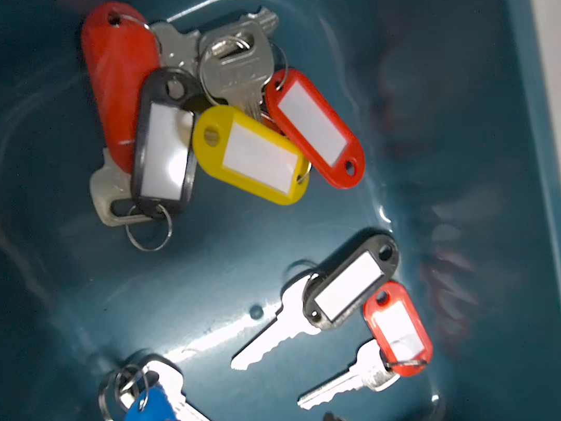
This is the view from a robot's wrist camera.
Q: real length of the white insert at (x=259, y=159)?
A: 2.6 cm
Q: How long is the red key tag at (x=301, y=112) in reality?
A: 4.8 cm
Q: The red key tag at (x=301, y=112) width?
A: 1.8 cm
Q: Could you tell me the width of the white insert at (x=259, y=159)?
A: 1.3 cm
